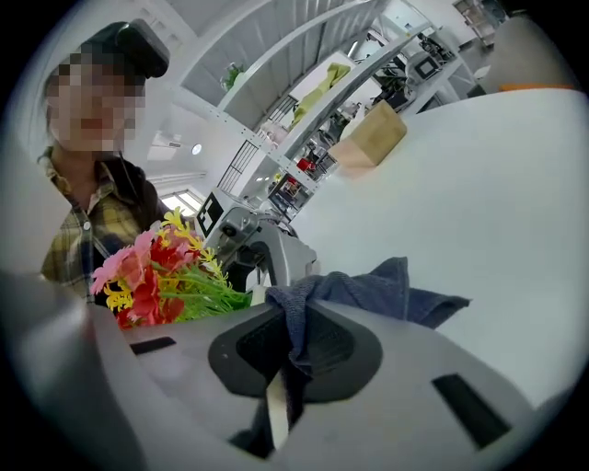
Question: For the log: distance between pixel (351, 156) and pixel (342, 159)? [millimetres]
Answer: 82 millimetres

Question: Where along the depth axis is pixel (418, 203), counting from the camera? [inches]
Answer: 4.8 inches

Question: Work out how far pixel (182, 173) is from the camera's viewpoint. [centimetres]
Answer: 487.6 centimetres

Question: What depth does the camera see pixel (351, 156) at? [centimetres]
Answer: 29.9 centimetres

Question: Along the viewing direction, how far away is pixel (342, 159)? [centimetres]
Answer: 37.4 centimetres

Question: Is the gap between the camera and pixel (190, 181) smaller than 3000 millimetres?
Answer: no

